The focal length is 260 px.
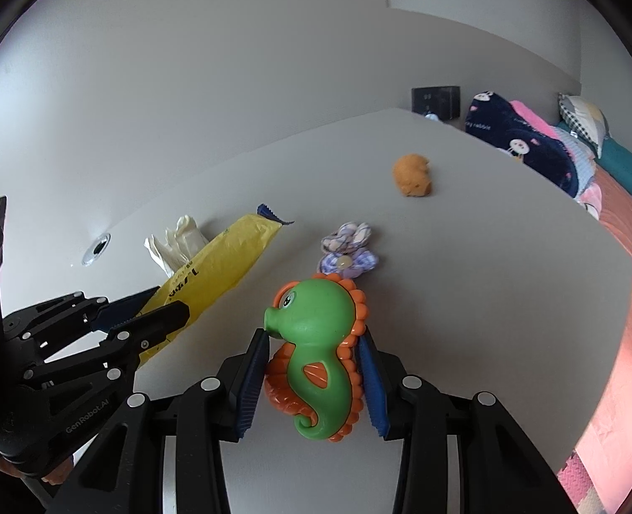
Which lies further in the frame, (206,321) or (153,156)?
(153,156)

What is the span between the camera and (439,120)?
480 millimetres

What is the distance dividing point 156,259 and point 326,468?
0.653ft

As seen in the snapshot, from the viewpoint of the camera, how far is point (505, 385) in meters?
0.108

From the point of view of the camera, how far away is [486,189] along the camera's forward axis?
227mm

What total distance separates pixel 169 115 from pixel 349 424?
38.9cm

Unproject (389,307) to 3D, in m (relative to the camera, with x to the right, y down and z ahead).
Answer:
(0.048, 0.032, 0.160)

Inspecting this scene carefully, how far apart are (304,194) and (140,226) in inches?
9.03

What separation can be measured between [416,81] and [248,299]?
522 millimetres

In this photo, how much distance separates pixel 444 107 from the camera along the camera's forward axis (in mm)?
472

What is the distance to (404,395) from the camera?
70mm

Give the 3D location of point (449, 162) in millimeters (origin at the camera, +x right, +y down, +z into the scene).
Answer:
(162, -117, 269)

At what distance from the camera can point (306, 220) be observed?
23.1 cm

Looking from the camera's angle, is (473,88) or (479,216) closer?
(479,216)

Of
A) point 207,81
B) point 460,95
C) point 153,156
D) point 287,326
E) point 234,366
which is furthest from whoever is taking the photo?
point 460,95

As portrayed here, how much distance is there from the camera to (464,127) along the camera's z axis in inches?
20.38

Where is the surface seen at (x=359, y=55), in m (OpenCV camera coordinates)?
(0.075, -0.346, 0.335)

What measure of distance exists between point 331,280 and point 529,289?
0.158 m

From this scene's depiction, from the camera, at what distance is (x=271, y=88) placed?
0.320 metres

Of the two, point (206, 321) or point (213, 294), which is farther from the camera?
point (206, 321)

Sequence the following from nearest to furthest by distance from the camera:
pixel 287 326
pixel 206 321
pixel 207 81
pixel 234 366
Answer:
pixel 234 366
pixel 287 326
pixel 206 321
pixel 207 81

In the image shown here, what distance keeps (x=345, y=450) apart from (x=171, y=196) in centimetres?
36.6

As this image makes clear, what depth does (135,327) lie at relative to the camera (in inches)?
4.15
